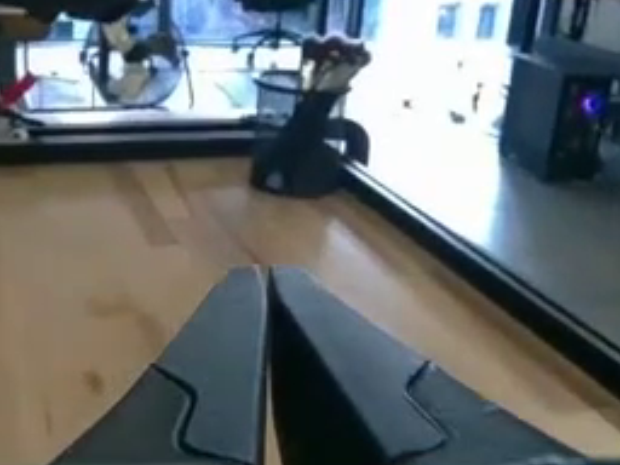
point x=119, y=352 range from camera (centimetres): 44.6
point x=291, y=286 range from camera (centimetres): 9.8
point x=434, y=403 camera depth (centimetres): 7.1
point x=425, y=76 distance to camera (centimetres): 454.6
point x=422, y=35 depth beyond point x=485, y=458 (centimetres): 474.0
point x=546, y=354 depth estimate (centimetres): 49.9
